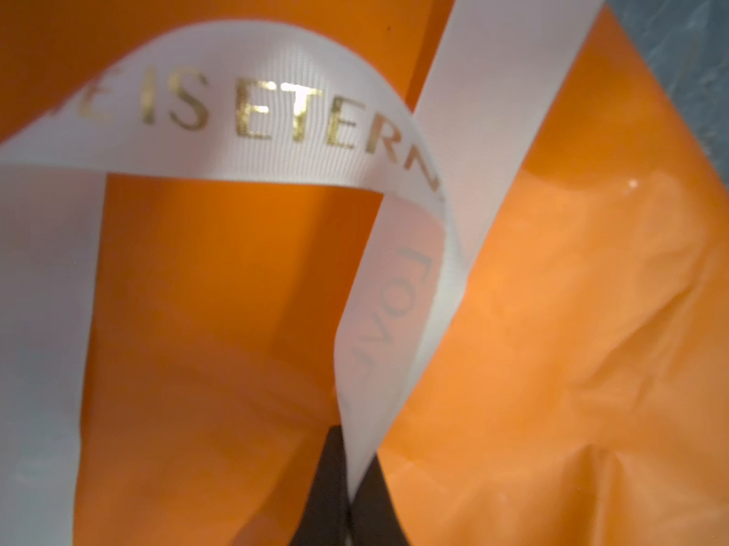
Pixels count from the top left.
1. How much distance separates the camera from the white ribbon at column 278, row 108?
The depth is 62 mm.
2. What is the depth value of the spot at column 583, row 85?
Depth: 68 mm.
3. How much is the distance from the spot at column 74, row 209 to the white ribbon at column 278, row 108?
I'd say 52 mm.
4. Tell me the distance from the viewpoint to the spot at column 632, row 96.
I'd say 70 mm.
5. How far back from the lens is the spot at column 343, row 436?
Its depth is about 85 mm.
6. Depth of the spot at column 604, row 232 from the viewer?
That's 77 mm.
